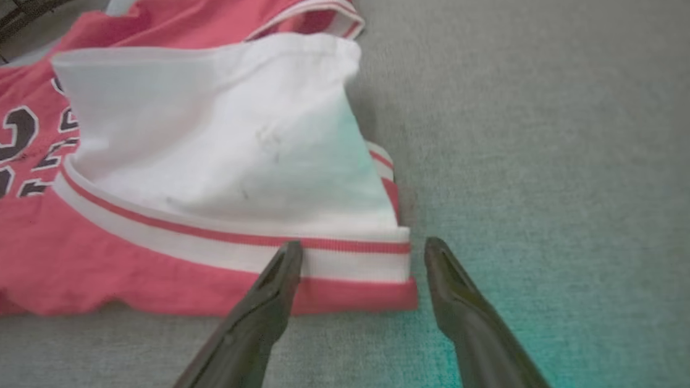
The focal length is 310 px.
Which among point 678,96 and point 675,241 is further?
point 678,96

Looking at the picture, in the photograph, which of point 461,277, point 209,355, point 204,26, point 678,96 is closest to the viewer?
point 209,355

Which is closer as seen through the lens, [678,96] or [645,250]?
[645,250]

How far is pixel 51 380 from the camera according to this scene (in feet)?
0.367

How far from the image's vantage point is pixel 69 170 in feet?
0.447

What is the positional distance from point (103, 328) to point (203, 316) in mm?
45

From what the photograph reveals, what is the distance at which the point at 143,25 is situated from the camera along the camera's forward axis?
231 mm

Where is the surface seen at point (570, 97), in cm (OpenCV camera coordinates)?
(10.1, -4.3, 13.4)

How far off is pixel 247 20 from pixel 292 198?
0.155 metres

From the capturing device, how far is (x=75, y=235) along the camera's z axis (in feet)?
0.415

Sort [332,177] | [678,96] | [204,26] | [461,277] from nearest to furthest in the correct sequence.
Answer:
[461,277] → [332,177] → [678,96] → [204,26]

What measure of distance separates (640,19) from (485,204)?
15.4cm

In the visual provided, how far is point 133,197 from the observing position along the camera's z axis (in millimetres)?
123

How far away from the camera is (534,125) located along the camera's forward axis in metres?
0.128

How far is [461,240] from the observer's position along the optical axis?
0.351 feet

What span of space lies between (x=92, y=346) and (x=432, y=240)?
138 mm

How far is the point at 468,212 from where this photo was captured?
0.112 meters

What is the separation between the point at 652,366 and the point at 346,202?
0.343 ft

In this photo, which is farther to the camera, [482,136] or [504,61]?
[504,61]

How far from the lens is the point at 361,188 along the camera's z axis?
0.340 ft

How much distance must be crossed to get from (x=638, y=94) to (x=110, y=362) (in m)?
0.244

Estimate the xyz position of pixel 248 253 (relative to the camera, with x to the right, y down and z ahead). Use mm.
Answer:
(-35, 22, 110)

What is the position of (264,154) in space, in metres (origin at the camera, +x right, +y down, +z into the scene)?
(-0.027, -0.013, 0.105)
